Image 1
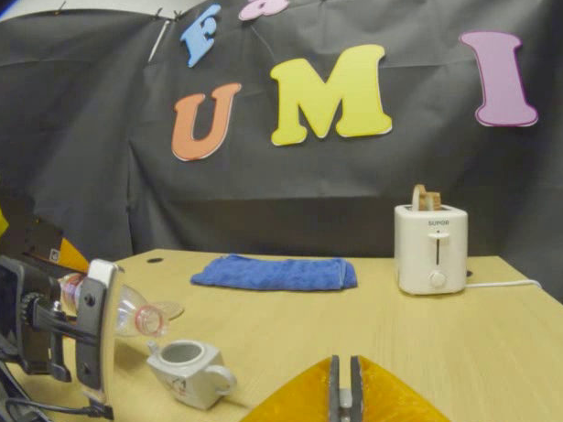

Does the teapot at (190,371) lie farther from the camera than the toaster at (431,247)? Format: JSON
{"result": false}
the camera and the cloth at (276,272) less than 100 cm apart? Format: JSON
{"result": true}
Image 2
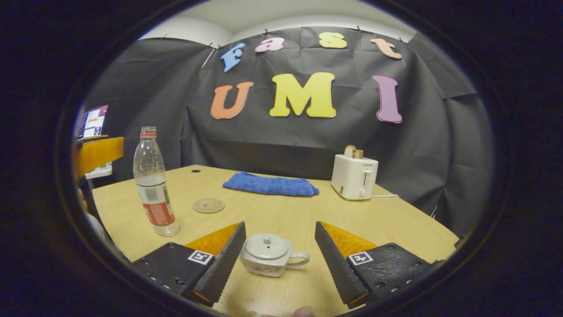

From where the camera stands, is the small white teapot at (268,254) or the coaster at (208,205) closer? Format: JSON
{"result": "small white teapot"}
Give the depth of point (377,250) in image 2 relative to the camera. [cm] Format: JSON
{"result_cm": 6.1}
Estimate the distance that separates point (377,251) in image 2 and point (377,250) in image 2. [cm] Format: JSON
{"result_cm": 0.1}
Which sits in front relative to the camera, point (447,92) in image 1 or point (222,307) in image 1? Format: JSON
{"result": "point (222,307) in image 1"}
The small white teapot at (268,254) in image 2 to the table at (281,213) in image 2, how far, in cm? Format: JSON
{"result_cm": 23.0}
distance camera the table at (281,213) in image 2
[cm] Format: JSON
{"result_cm": 34.6}
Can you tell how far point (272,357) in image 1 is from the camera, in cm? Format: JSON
{"result_cm": 30.7}
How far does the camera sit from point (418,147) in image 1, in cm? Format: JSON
{"result_cm": 61.6}
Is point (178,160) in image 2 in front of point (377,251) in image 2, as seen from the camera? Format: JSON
{"result": false}
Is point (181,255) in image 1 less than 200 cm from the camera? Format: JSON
{"result": true}
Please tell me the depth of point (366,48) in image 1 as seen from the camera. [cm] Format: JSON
{"result_cm": 67.8}
